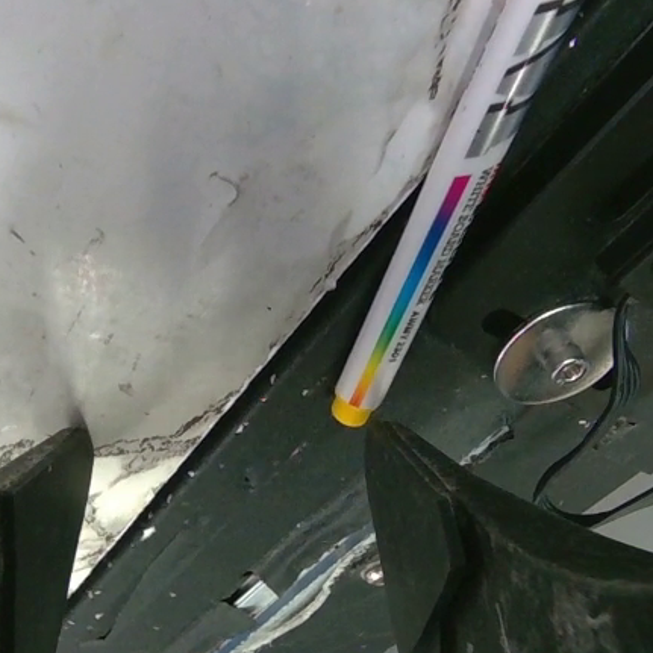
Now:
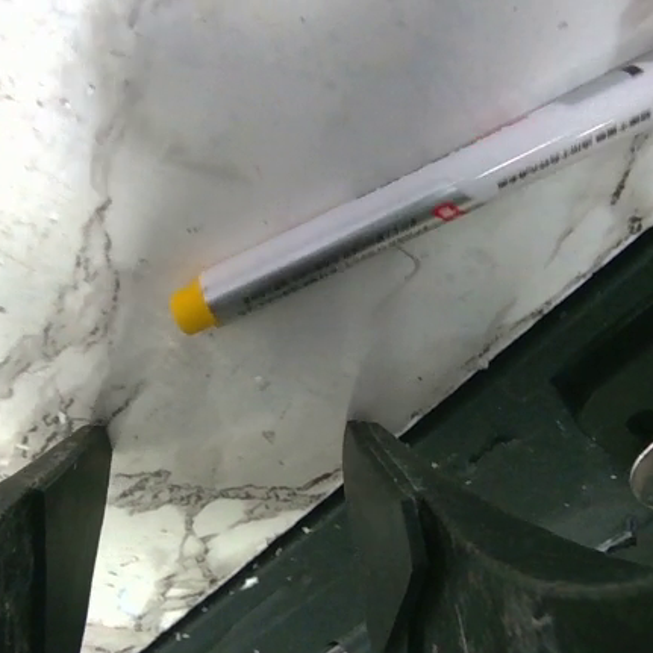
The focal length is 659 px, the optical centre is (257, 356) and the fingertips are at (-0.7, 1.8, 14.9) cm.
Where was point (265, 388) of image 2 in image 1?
[109, 341]
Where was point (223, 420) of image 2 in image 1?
[73, 380]
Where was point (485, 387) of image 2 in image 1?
[339, 307]
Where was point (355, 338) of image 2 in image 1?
[190, 276]
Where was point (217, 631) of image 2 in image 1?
[128, 582]
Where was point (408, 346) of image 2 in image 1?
[249, 276]
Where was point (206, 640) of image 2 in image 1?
[120, 592]
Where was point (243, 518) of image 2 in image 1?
[122, 474]
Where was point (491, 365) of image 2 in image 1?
[339, 285]
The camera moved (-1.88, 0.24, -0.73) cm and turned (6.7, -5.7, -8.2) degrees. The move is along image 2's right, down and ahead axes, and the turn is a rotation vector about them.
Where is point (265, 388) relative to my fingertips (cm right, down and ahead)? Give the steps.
In image 1: (109, 341)
Lens distortion: small
With the camera's turn undone = (109, 341) rotated by (-6.7, 5.7, 8.2) degrees = (174, 402)
Shift in x = 174 − 265 = -91 px
Pixels from centre = 174 − 257 = -83 px
Depth = (focal length × move right − pixels from centre × move ahead) / shift = (659 × (-1.88) − (-83) × (-0.73)) / (-91) = (-1238.92 − 60.59) / (-91) = -1299.51 / (-91) = 14.3 cm
Right of the camera = (x − centre x) × depth / focal length = (265 − 257) × 14.3 / 659 = 0.2 cm
Down from the camera = (y − centre y) × depth / focal length = (388 − 356) × 14.3 / 659 = 0.7 cm
From the fingertips = (right, down, depth) − fingertips = (0.2, 0.7, 14.3) − (-0.7, 1.8, 14.9) = (0.9, -1.1, -0.6) cm
Is that point where the fingertips would close? maybe
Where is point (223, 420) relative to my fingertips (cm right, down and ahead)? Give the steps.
In image 1: (73, 380)
Lens distortion: small
With the camera's turn undone = (73, 380) rotated by (-6.7, 5.7, 8.2) degrees = (134, 435)
Shift in x = 134 − 223 = -89 px
Pixels from centre = 134 − 257 = -123 px
Depth = (focal length × move right − pixels from centre × move ahead) / shift = (659 × (-1.88) − (-123) × (-0.73)) / (-89) = (-1238.92 − 89.79) / (-89) = -1328.71 / (-89) = 14.9 cm
Right of the camera = (x − centre x) × depth / focal length = (223 − 257) × 14.9 / 659 = -0.8 cm
Down from the camera = (y − centre y) × depth / focal length = (420 − 356) × 14.9 / 659 = 1.4 cm
From the fingertips = (right, down, depth) − fingertips = (-0.8, 1.4, 14.9) − (-0.7, 1.8, 14.9) = (-0.1, -0.4, 0.0) cm
Is that point where the fingertips would close? yes
